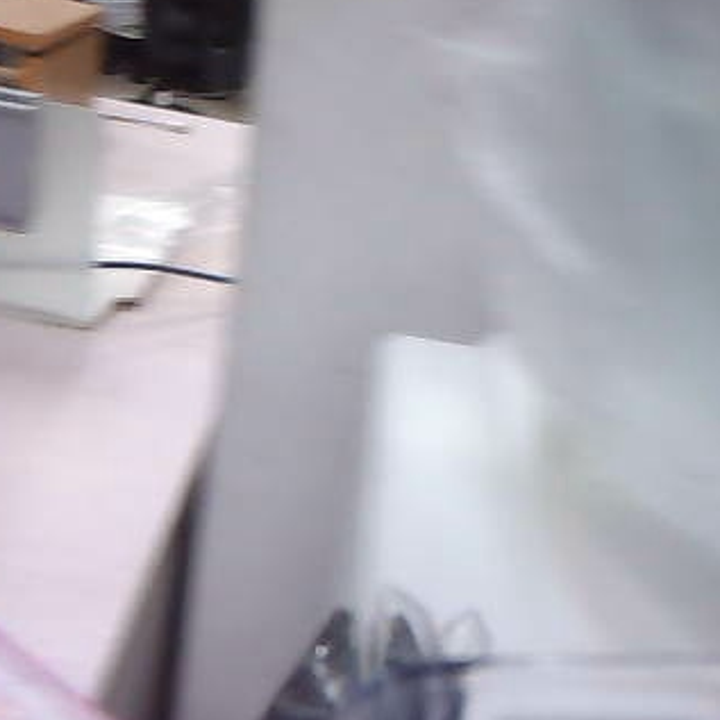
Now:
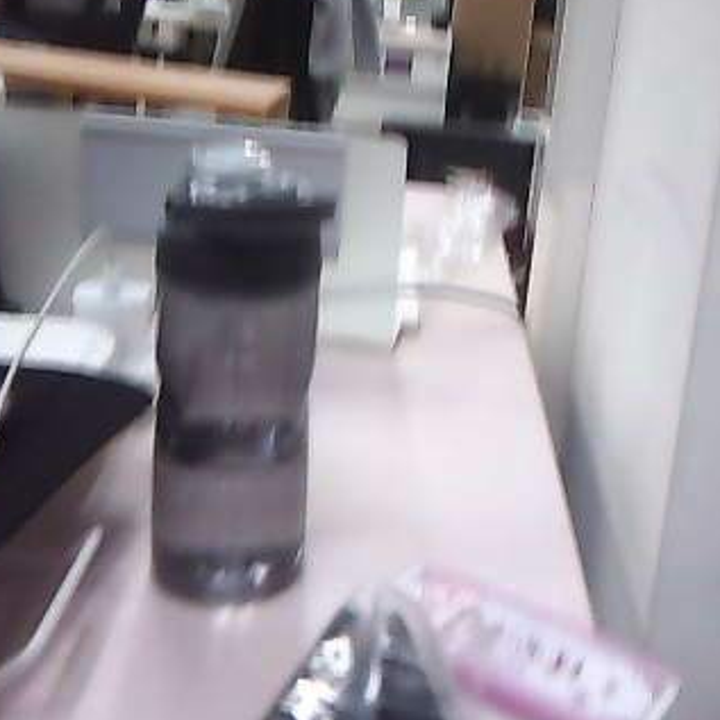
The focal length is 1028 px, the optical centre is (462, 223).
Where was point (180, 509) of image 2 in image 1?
out of view
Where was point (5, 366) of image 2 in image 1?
out of view
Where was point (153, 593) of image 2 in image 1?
out of view
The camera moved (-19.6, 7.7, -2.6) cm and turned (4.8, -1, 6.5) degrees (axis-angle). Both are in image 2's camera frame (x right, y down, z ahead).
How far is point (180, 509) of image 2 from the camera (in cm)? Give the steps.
In image 1: out of view, so can't triangulate
Estimated depth ≈ 45.9 cm
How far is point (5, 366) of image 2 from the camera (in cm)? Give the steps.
In image 1: out of view, so can't triangulate
Estimated depth ≈ 54.3 cm
